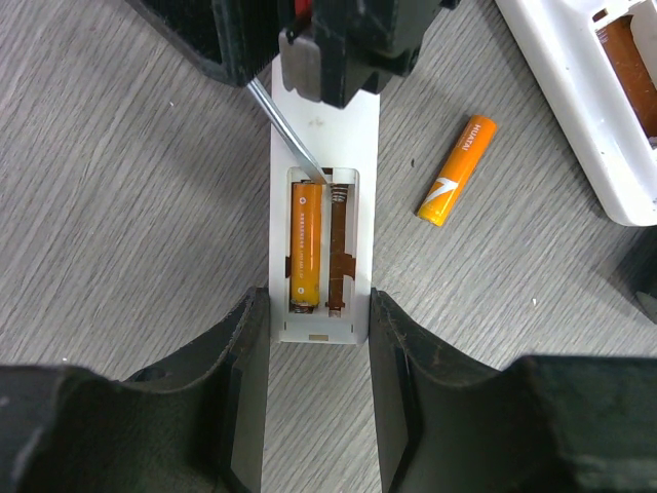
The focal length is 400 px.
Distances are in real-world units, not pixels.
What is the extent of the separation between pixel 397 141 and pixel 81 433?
0.454ft

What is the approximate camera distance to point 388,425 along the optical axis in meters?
0.095

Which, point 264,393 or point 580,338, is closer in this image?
point 264,393

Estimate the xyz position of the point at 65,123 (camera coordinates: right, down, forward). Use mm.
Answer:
(-95, -45, 143)

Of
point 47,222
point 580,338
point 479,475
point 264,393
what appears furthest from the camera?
point 580,338

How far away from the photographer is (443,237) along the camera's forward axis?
0.160m

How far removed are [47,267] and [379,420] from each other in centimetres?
13.2

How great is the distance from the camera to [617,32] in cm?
14.2

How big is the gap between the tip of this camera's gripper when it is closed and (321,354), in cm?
2.8

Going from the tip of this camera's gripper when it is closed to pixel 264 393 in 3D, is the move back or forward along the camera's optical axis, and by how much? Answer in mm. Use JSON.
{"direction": "back", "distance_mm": 26}

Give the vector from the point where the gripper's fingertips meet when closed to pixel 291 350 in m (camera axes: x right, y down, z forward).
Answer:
(-0.012, 0.023, 0.012)

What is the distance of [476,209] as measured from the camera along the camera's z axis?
159mm

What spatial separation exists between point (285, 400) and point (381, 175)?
3.86 inches

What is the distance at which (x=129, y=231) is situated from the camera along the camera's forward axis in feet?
0.493

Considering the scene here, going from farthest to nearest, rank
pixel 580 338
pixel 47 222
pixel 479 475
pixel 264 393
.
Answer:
pixel 580 338 → pixel 47 222 → pixel 264 393 → pixel 479 475

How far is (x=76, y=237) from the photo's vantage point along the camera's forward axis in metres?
0.149

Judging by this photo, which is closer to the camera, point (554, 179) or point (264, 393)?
point (264, 393)

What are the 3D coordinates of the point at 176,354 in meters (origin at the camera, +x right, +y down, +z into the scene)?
(-0.033, 0.023, 0.087)

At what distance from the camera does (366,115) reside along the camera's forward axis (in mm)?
132

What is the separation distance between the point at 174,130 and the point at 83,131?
3.2cm

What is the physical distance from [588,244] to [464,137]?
72mm

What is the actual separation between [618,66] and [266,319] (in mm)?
154

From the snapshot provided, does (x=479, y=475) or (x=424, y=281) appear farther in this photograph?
(x=424, y=281)

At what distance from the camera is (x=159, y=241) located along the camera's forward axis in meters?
0.152

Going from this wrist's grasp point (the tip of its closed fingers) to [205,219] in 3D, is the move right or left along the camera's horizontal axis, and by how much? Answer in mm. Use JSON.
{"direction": "left", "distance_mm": 43}

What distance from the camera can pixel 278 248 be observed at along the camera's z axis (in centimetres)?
13.8

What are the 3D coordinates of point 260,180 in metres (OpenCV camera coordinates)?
(-0.026, -0.026, 0.151)
